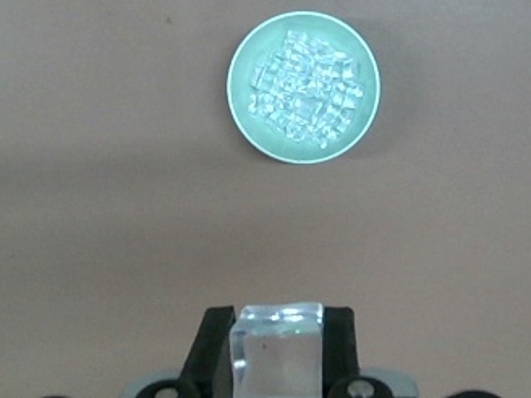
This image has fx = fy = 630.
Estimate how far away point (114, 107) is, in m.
0.606
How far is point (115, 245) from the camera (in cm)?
62.1
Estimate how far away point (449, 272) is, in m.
0.623
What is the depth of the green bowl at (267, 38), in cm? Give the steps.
Physical span ~ 13.6 cm
Edges: (227, 87), (379, 87)
Apparent span = 379 - 227 = 152 px
Depth = focal length * physical span / apparent span = 630 * 13.6 / 152 = 56.4 cm
